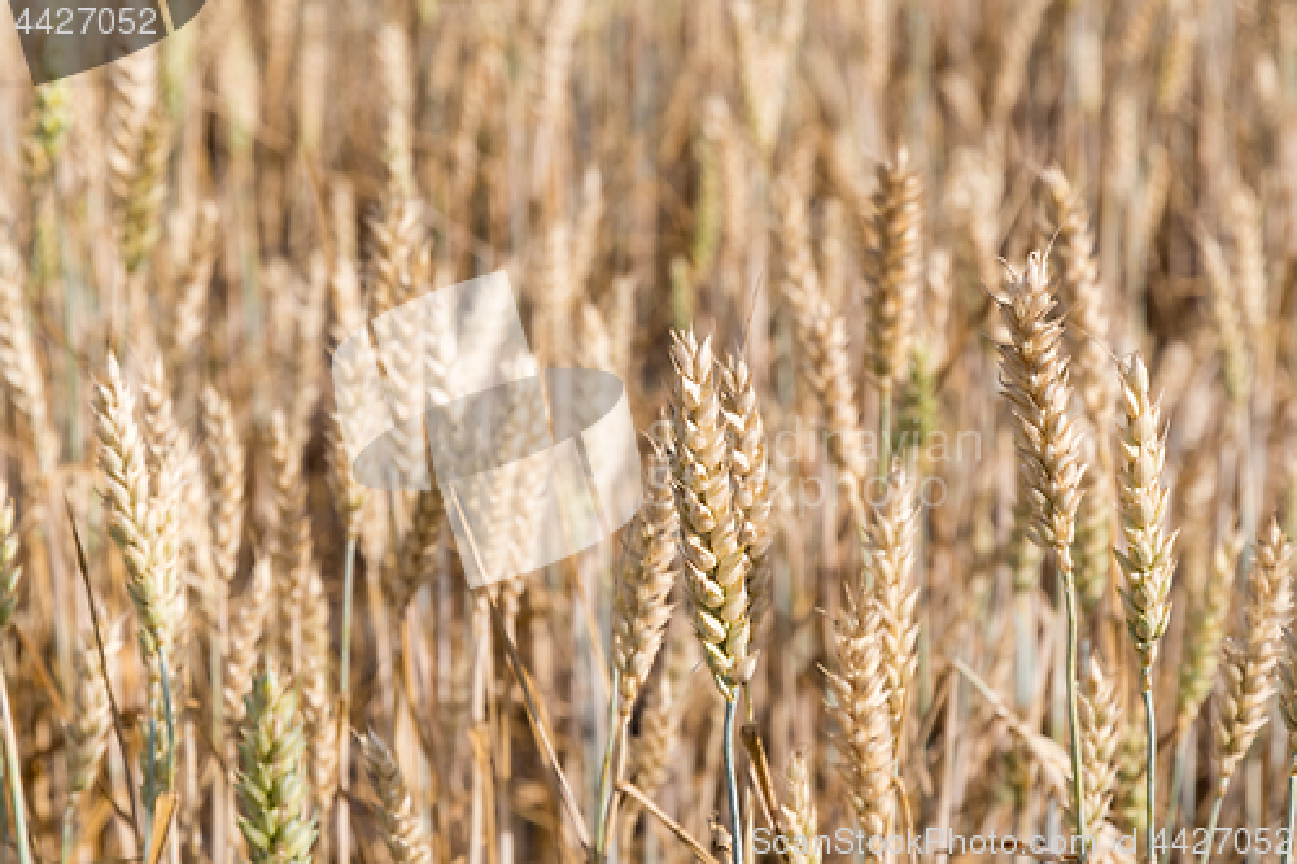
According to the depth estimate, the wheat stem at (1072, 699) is 36.9cm from the camera.
